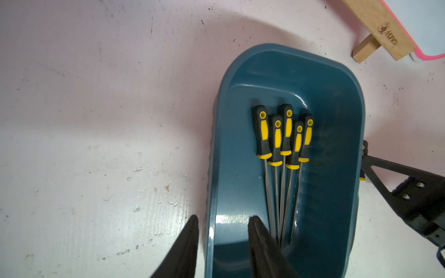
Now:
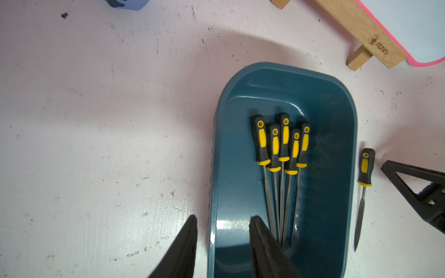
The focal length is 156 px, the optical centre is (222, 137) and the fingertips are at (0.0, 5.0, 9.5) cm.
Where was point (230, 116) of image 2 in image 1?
[230, 106]
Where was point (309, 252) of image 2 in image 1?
[309, 249]
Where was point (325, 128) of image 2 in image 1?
[329, 121]
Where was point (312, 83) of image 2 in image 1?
[319, 72]
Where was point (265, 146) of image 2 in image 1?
[267, 139]
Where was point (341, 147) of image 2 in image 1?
[345, 141]
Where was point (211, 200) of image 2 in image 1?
[210, 196]
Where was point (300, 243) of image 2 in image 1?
[299, 240]
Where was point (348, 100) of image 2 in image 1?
[356, 90]
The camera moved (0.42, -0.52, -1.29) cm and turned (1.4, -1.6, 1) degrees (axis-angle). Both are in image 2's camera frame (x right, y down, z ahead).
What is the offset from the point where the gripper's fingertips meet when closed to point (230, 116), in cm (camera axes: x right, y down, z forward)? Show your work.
In image 1: (230, 106)
Lens distortion: small
Without the rotation = (230, 106) rotated by (-1.4, 1.6, -1) degrees = (234, 110)
Parallax in y = 110 - 116 = -6 px, too small to triangulate
Depth ≈ 19.4 cm
Right of the camera ≈ 0.9 cm
Down from the camera ≈ -2.4 cm
From the fingertips = (right, down, depth) - fingertips = (0.9, -2.4, 19.4) - (0.0, 5.0, 9.5) = (0.9, -7.4, 9.9) cm
Would the fingertips close on that exact spot? no
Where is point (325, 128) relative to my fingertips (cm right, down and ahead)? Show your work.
In image 1: (329, 121)
Lens distortion: small
Without the rotation = (329, 121) rotated by (-1.4, 1.6, -1) degrees = (335, 123)
Parallax in x = 335 - 325 = 10 px
Pixels from centre = 335 - 222 = 113 px
Depth = (focal length * move right - pixels from centre * move ahead) / parallax = (156 * 0.42 - 113 * (-1.29)) / 10 = (65.52 - (-145.77)) / 10 = 211.29 / 10 = 21.1 cm
Right of the camera = (x - centre x) * depth / focal length = (325 - 222) * 21.1 / 156 = 13.9 cm
Down from the camera = (y - centre y) * depth / focal length = (128 - 137) * 21.1 / 156 = -1.2 cm
From the fingertips = (right, down, depth) - fingertips = (13.9, -1.2, 21.1) - (0.0, 5.0, 9.5) = (13.9, -6.2, 11.6) cm
Would the fingertips close on that exact spot? no
